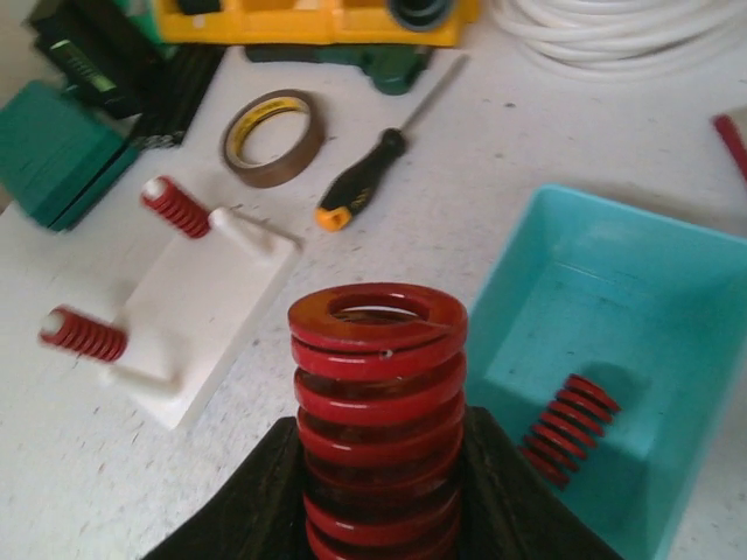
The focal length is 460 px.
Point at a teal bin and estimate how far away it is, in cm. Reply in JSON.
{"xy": [623, 296], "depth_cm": 26.4}
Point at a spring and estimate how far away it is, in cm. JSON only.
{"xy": [377, 347], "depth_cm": 6.9}
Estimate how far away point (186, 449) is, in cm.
31.5
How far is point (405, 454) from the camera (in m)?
0.072
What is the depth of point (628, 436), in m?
0.234
